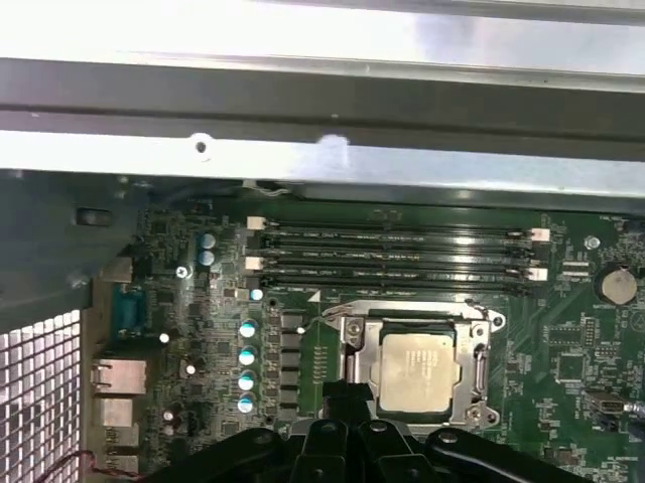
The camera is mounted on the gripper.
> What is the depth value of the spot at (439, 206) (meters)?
0.223
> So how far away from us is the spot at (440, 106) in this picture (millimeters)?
70
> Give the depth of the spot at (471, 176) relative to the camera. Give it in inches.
2.8
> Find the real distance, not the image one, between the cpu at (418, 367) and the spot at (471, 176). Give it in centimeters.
16.9
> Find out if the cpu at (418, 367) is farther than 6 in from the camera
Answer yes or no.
Yes
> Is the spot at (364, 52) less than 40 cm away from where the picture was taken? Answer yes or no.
Yes
